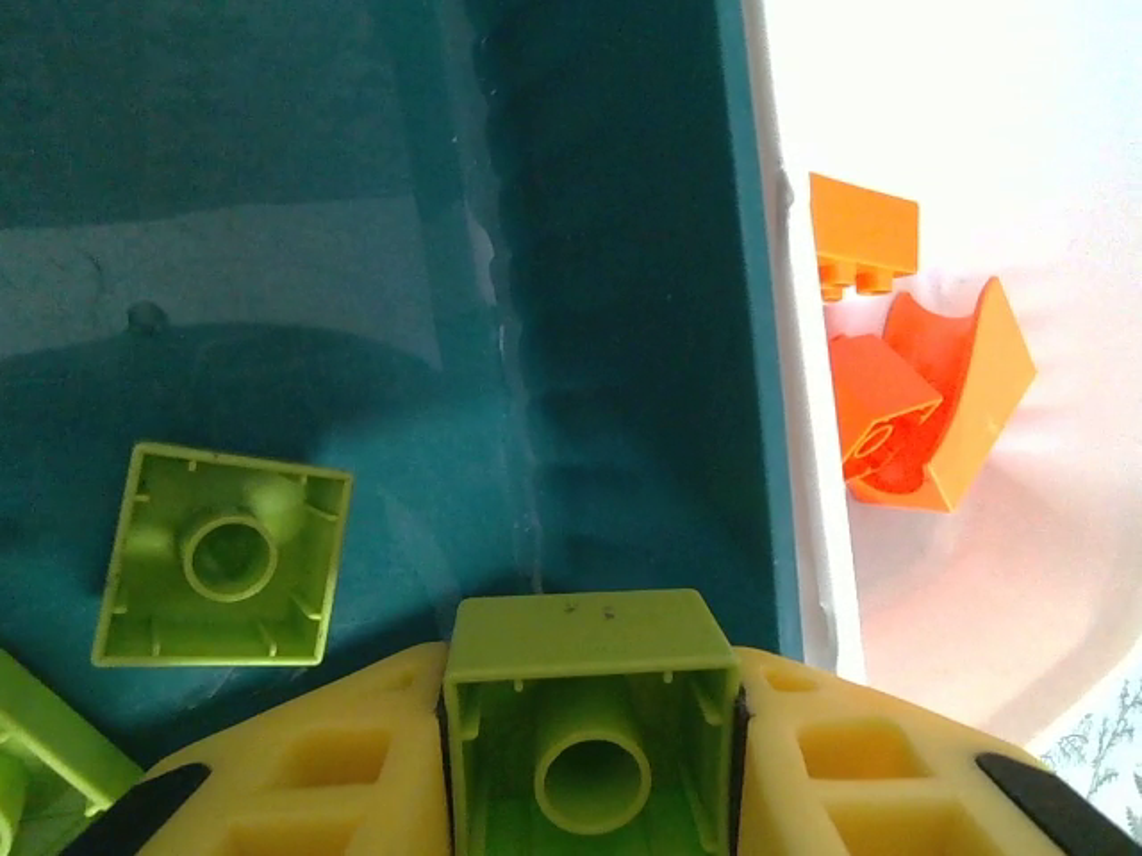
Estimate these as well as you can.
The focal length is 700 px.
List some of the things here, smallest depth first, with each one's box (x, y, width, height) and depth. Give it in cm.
1. teal plastic bin: [0, 0, 801, 765], 15.1 cm
2. orange toy block: [810, 173, 109, 128], 17.3 cm
3. orange toy block: [830, 335, 112, 145], 18.5 cm
4. orange toy block: [849, 278, 188, 234], 20.3 cm
5. white plastic container: [765, 0, 377, 744], 22.4 cm

